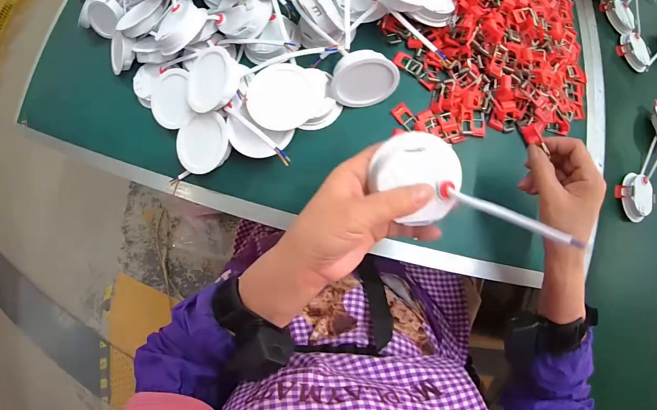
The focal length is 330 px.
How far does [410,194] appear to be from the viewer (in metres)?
0.215

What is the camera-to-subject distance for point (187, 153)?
33.8 cm

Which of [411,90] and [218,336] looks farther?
[411,90]

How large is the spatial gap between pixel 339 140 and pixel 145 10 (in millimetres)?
305

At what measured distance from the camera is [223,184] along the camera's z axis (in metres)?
0.355

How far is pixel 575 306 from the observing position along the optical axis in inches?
9.19

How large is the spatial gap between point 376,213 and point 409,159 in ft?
0.147

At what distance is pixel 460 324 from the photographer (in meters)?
0.423

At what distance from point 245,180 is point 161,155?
11.3cm

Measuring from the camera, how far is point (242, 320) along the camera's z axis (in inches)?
9.99

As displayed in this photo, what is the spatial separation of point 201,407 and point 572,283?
0.332 metres

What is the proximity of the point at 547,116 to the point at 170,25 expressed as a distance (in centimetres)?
45.5

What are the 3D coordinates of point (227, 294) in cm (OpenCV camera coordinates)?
(-8.4, 7.7, 25.6)

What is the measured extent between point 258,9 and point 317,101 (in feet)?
0.402

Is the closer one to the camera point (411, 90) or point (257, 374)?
point (257, 374)

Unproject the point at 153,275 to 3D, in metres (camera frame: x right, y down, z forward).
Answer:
(-0.696, 0.297, 1.149)

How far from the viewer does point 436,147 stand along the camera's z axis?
0.711ft

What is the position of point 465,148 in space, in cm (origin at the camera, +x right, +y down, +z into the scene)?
(15.6, -6.2, 34.1)

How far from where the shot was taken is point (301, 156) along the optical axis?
0.349 m

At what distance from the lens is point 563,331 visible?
244 mm
